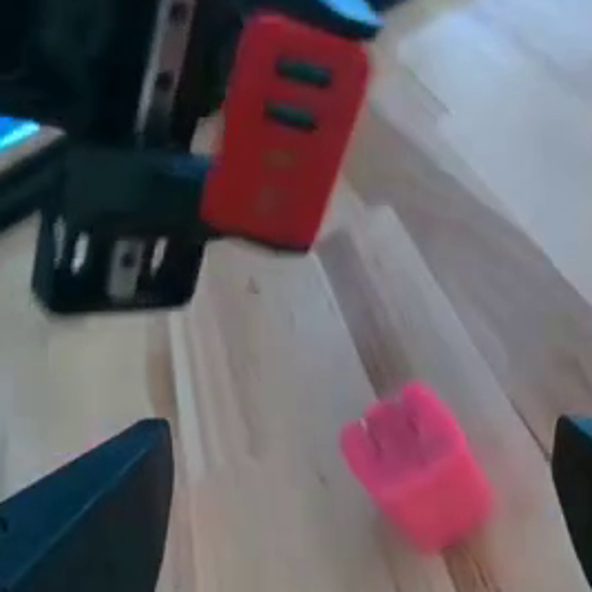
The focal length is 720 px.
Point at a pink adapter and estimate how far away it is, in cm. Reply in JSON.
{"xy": [407, 451], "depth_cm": 21.4}
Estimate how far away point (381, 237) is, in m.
0.35
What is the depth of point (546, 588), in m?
0.21
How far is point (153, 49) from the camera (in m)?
0.20
